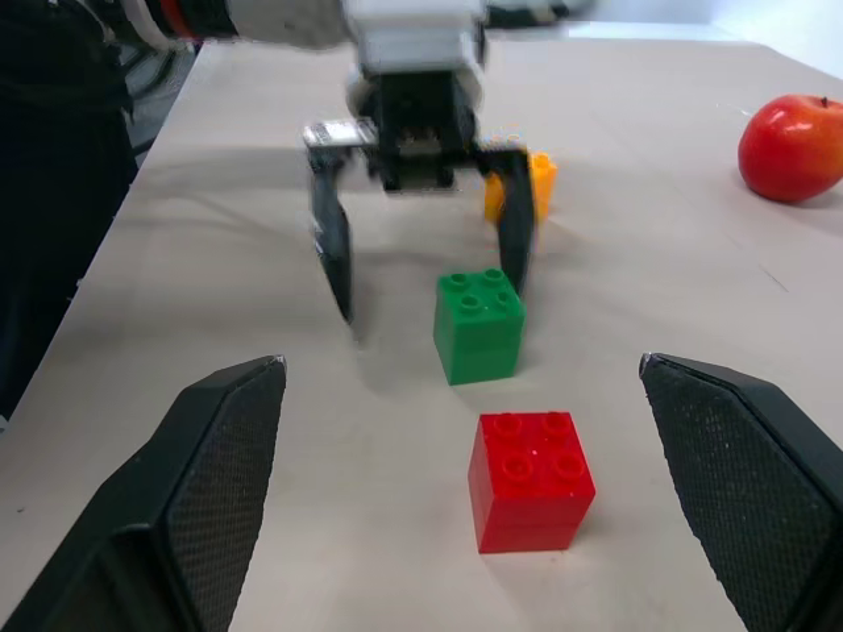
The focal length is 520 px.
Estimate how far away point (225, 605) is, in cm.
7.0
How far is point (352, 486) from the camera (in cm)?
18.4
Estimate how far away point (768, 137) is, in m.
0.36
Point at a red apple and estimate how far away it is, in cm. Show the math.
Location: (793, 148)
Edge pixels: (790, 94), (790, 203)
Span in pixels = 203 - 94 = 109 px
True span ~ 7.4 cm
Depth = focal length * true span / span in pixels = 520 * 7.4 / 109 = 35.3 cm
